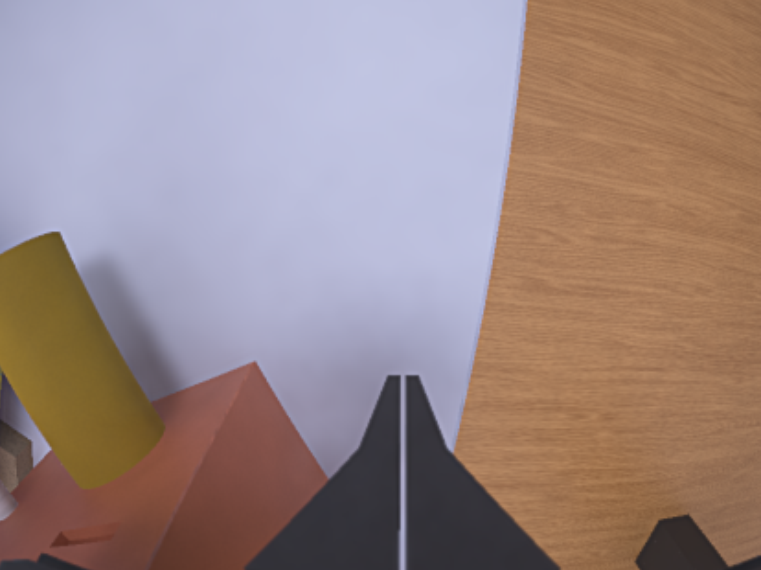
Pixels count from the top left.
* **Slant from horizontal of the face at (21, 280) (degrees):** 48
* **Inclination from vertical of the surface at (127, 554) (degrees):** 0
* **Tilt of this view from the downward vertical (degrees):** 16
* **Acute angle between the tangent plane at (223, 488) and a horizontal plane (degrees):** 90
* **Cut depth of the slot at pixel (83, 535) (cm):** 0.4
